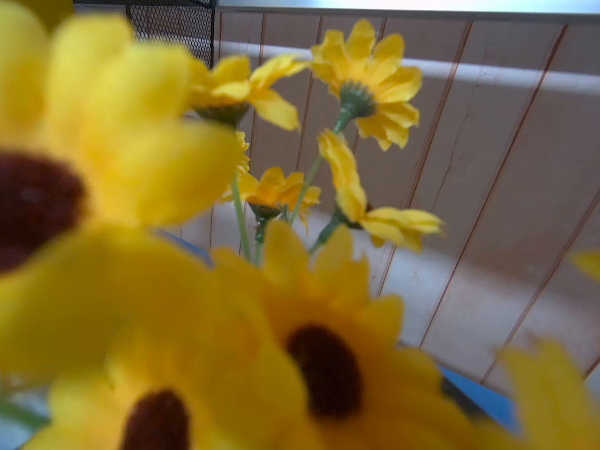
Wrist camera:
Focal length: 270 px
### Can you tell how far pixel x=467, y=393 is from the camera (centimeters)? A rough figure will do. Digits only.
33

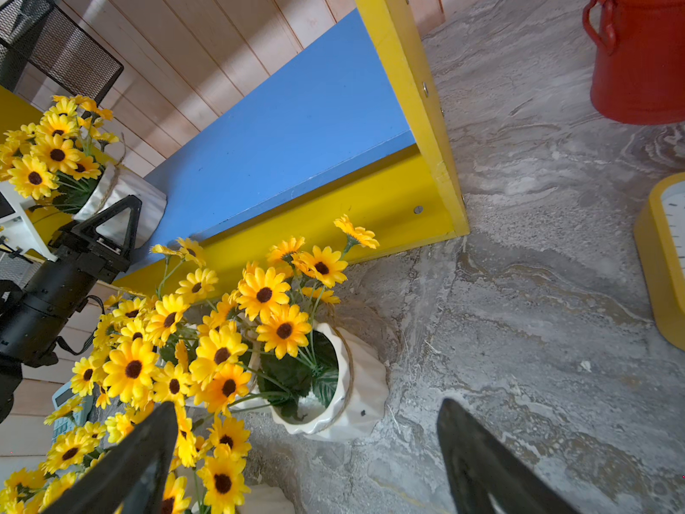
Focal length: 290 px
### Can you tell how far pixel x=200, y=165 is from the camera (centimeters)? A rough figure will do. Digits only.
38

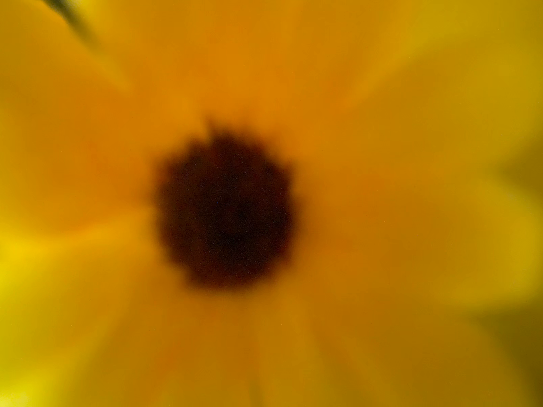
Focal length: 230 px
### Can you tell how far pixel x=112, y=329 is from the camera (centimeters)? A rough figure will do. Digits only.
6

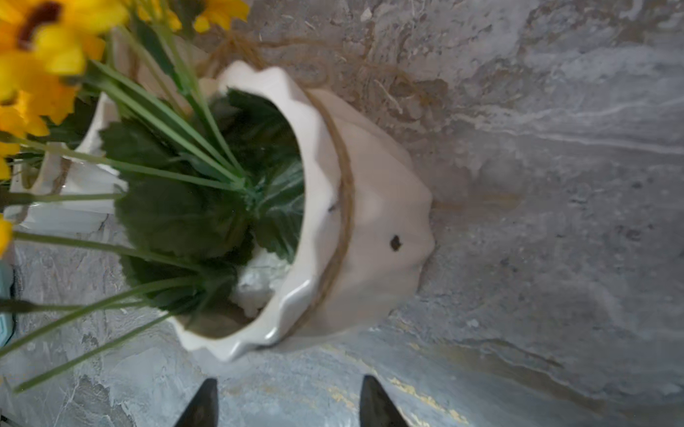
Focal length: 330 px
### Can you tell how far pixel x=593, y=357 is from the camera (centimeters)? A rough figure will do. Digits only.
12

